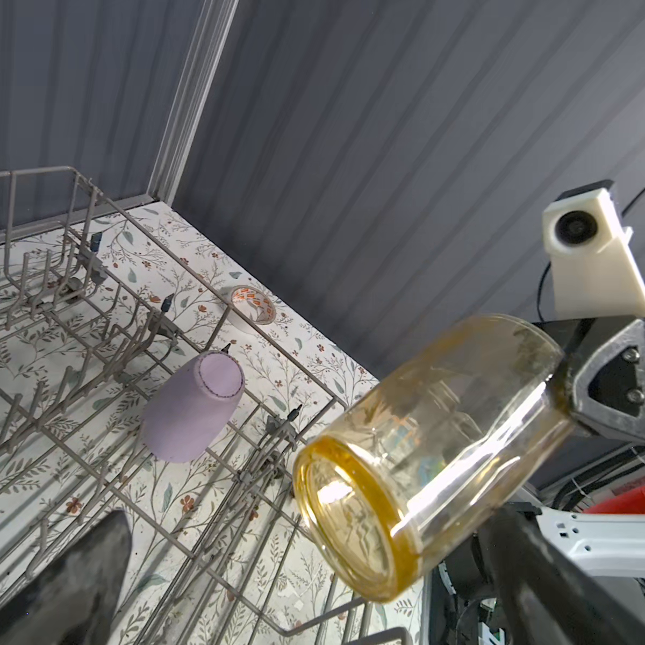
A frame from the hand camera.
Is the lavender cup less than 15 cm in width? yep
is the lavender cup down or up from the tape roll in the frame down
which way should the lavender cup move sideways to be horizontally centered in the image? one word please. right
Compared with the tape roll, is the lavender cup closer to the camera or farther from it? closer
